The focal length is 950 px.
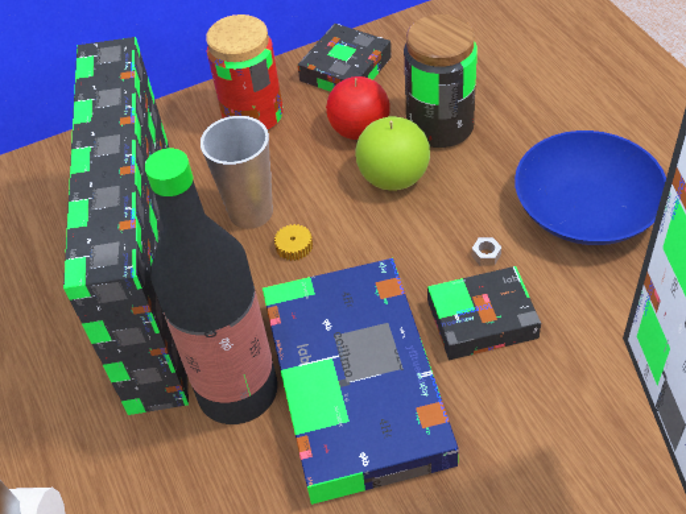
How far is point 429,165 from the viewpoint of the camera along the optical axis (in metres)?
1.055

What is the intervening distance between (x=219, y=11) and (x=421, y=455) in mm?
782

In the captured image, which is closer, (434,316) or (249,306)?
(249,306)

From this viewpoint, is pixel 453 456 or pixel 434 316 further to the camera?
pixel 434 316

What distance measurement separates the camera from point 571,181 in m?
1.019

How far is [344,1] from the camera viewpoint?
1427mm

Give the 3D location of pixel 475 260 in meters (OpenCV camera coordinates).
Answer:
(0.135, 0.003, 0.966)

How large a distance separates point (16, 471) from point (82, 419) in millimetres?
71

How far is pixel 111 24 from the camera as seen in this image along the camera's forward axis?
1280 millimetres

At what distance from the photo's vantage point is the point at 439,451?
0.801 meters

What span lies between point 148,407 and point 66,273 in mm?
192

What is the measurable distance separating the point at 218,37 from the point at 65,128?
0.431 meters

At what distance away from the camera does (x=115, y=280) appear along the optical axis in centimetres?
73.4

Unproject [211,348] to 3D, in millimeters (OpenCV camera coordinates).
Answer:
(-106, 74, 773)

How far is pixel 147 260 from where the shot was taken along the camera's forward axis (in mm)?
789

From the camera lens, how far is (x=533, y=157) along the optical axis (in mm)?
1010
